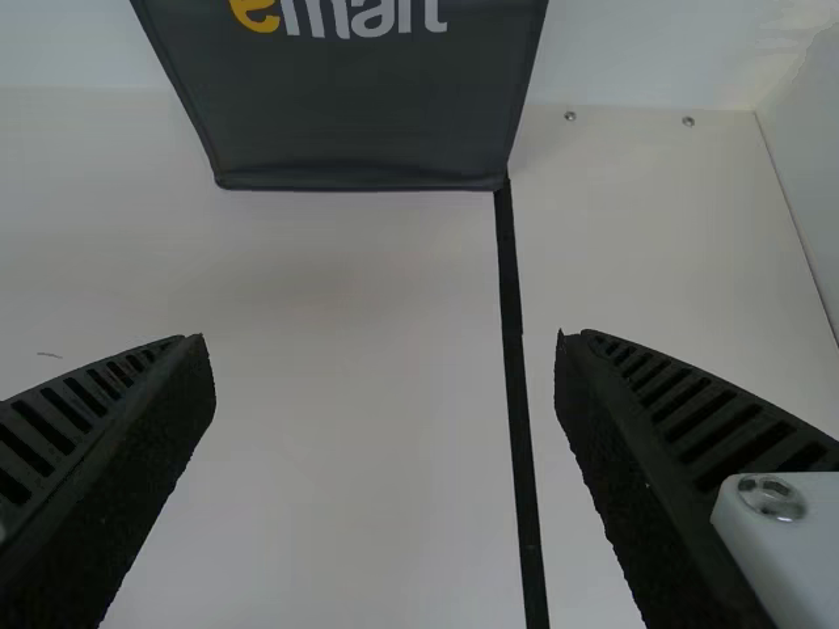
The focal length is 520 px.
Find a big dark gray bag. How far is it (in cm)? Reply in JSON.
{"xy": [307, 95], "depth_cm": 41.6}
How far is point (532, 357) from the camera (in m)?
0.464
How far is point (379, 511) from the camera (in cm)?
40.2
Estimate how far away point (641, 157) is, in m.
0.571
